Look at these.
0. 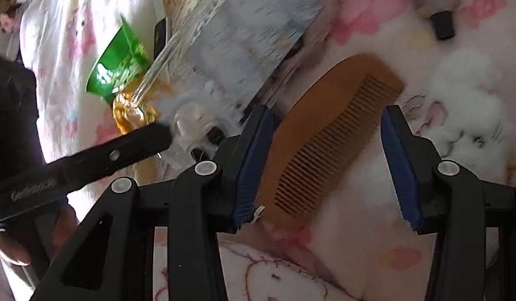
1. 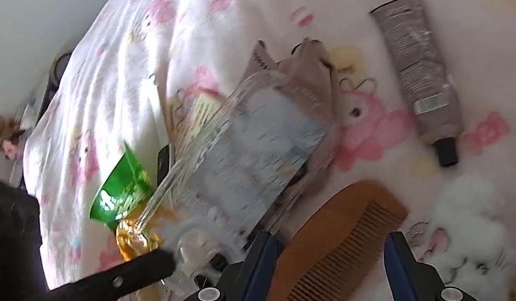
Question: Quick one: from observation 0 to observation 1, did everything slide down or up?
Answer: down

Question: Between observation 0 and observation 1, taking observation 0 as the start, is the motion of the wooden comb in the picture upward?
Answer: no

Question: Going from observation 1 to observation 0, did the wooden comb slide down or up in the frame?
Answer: up

